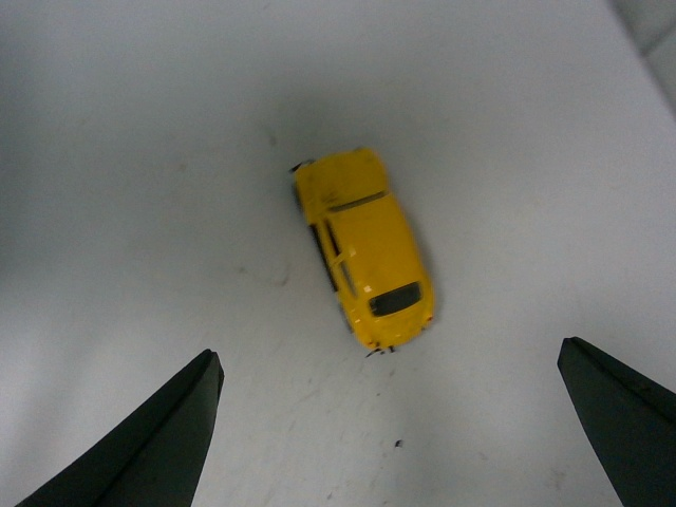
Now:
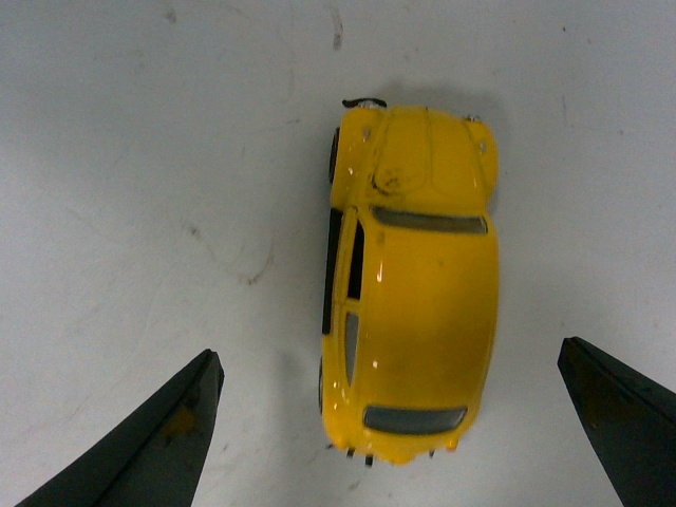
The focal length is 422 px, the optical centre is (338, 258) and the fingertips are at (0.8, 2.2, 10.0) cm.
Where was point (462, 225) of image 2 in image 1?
[374, 197]
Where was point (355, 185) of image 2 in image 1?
[315, 204]
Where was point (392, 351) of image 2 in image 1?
[367, 264]
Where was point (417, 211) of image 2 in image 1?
[350, 201]
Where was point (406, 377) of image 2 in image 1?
[381, 272]
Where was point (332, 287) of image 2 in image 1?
[327, 262]
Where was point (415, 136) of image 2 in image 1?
[334, 168]
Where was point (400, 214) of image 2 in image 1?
[342, 205]
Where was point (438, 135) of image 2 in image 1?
[345, 163]
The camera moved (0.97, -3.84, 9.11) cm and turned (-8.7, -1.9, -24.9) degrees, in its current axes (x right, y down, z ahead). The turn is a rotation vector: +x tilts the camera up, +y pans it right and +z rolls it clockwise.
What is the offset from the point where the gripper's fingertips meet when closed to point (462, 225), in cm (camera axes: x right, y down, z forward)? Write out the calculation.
In image 1: (374, 197)
Lens distortion: small
Without the rotation = (374, 197) rotated by (8.7, 1.9, 24.9) degrees = (426, 156)
Parallax in y = 156 - 225 = -69 px
Pixels from centre = 156 - 258 = -102 px
Depth = (focal length · move down - pixels from centre · move ahead) / parallax = (422 · (-3.84) - (-102) · 9.11) / (-69) = (-1620.48 - (-929.22)) / (-69) = -691.26 / (-69) = 10.0 cm
Right of the camera = (x - centre x) · depth / focal length = (462 - 338) · 10.0 / 422 = 2.9 cm
Down from the camera = (y - centre y) · depth / focal length = (225 - 258) · 10.0 / 422 = -0.8 cm
From the fingertips = (right, down, depth) - fingertips = (2.9, -0.8, 10.0) - (0.8, 2.2, 10.0) = (2.1, -3.0, 0.0) cm
Between the fingers? no
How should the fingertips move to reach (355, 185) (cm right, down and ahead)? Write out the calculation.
In image 1: (315, 204)
Lens distortion: small
Without the rotation = (315, 204) rotated by (8.7, 1.9, 24.9) degrees = (368, 137)
Parallax in y = 137 - 185 = -48 px
Pixels from centre = 137 - 258 = -121 px
Depth = (focal length · move down - pixels from centre · move ahead) / parallax = (422 · (-3.84) - (-121) · 9.11) / (-48) = (-1620.48 - (-1102.31)) / (-48) = -518.17 / (-48) = 10.8 cm
Right of the camera = (x - centre x) · depth / focal length = (355 - 338) · 10.8 / 422 = 0.4 cm
Down from the camera = (y - centre y) · depth / focal length = (185 - 258) · 10.8 / 422 = -1.9 cm
From the fingertips = (right, down, depth) - fingertips = (0.4, -1.9, 10.8) - (0.8, 2.2, 10.0) = (-0.4, -4.1, 0.8) cm
Between the fingers? no
